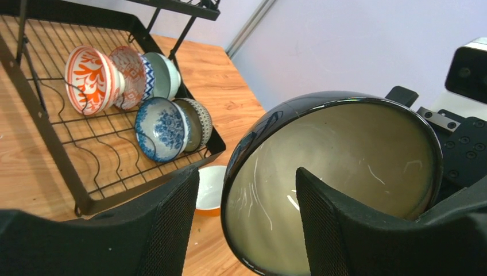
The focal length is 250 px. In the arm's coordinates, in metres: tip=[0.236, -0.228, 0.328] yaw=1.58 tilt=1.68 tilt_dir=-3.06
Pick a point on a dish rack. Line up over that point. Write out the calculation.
Dish rack: at (108, 172)
Where the gripper would land: (246, 171)
Error right in the image ≈ -0.069 m
Error up in the image ≈ 0.170 m
Image right, in the arm's axes = (cos(yaw), sin(yaw)) = (cos(1.58), sin(1.58)) = (-0.009, 1.000)
Image up, in the arm's axes = (-sin(yaw), cos(yaw)) = (-1.000, -0.009)
Move = error right · image right + error up · image up = -0.069 · (-0.009, 1.000) + 0.170 · (-1.000, -0.009) = (-0.169, -0.071) m
Target = tip + move = (0.236, -0.228) + (-0.169, -0.071) = (0.067, -0.299) m
Distance to move = √((-0.169)² + (-0.071)²) = 0.183 m
Lined up to begin with (within 0.02 m)? 0.183 ≥ 0.02, so no
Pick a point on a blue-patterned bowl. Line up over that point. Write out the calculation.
Blue-patterned bowl: at (161, 121)
Where the gripper would land: (246, 171)
Error right in the image ≈ -0.030 m
Error up in the image ≈ 0.272 m
Image right, in the arm's axes = (cos(yaw), sin(yaw)) = (cos(1.58), sin(1.58)) = (-0.009, 1.000)
Image up, in the arm's axes = (-sin(yaw), cos(yaw)) = (-1.000, -0.009)
Move = error right · image right + error up · image up = -0.030 · (-0.009, 1.000) + 0.272 · (-1.000, -0.009) = (-0.272, -0.032) m
Target = tip + move = (0.236, -0.228) + (-0.272, -0.032) = (-0.036, -0.260) m
Distance to move = √((-0.272)² + (-0.032)²) = 0.274 m
Lined up to begin with (within 0.02 m)? 0.274 ≥ 0.02, so no
